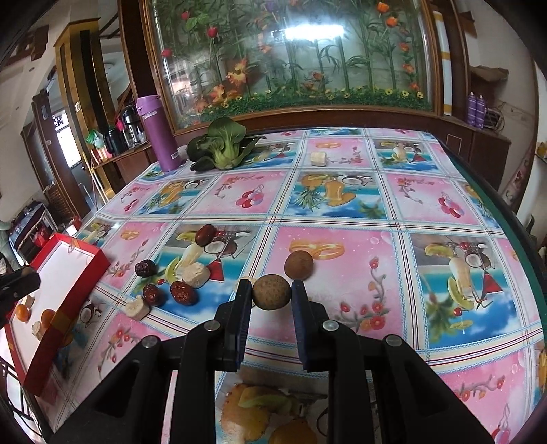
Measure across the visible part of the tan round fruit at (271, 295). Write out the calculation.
Physical size ≈ 2.1 cm
Endpoints: (271, 274), (271, 310)
Apparent size = 310 − 274 = 36 px
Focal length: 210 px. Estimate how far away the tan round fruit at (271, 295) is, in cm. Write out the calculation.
Distance = focal length × physical size ÷ apparent size = 210 × 2.1 ÷ 36 = 12.2 cm
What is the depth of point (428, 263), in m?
0.16
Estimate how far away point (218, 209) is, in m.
0.29
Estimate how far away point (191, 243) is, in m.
0.24
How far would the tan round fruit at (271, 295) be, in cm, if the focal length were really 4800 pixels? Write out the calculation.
Distance = focal length × physical size ÷ apparent size = 4800 × 2.1 ÷ 36 = 280.0 cm
